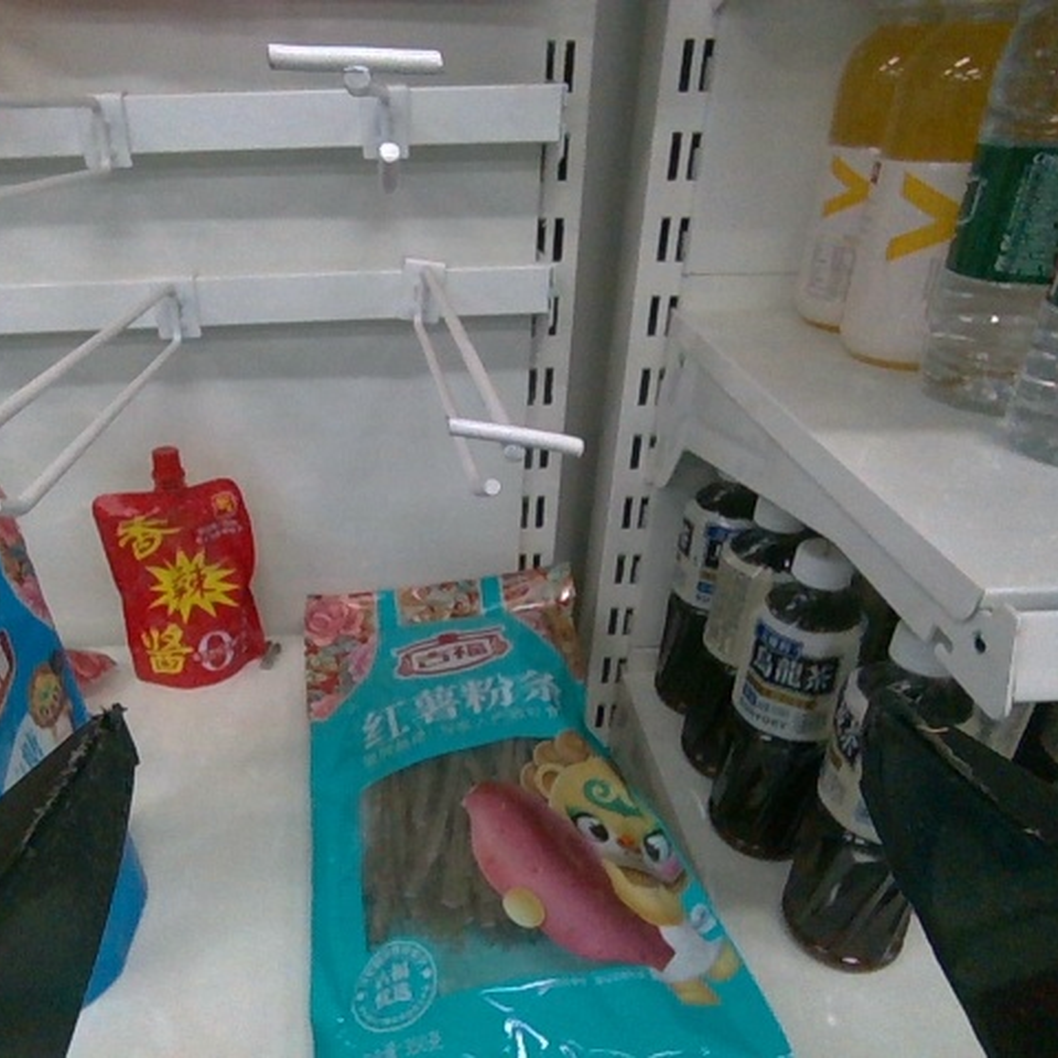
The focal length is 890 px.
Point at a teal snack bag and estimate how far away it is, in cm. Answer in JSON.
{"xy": [512, 904], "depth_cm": 41.6}
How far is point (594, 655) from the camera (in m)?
0.74
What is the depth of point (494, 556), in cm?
68.3
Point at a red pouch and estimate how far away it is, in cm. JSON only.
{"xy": [179, 541], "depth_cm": 59.0}
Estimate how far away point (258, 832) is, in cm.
51.6
